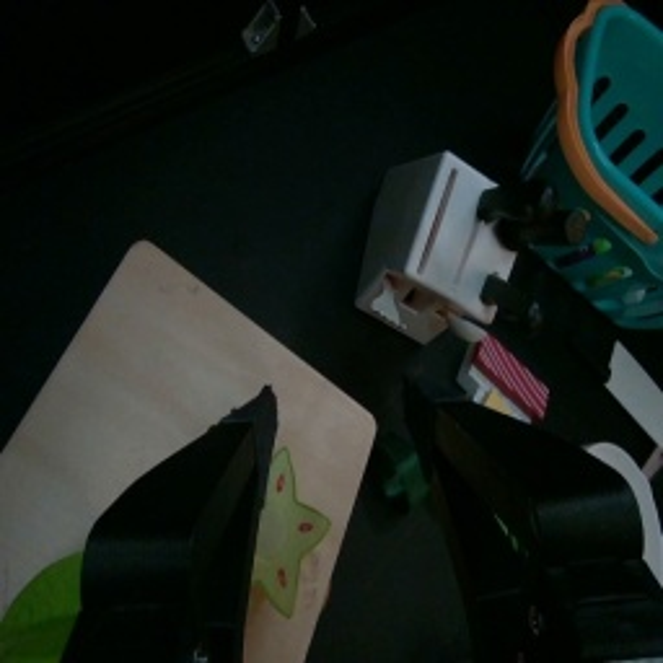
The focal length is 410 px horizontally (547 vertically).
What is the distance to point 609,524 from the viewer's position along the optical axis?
72 millimetres

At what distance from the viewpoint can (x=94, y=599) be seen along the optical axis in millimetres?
68

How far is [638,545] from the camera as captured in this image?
2.85 inches

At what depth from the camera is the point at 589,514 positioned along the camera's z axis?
2.84 inches

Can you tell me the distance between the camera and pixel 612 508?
0.238ft

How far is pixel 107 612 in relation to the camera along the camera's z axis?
0.068 m

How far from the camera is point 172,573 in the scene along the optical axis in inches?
2.69
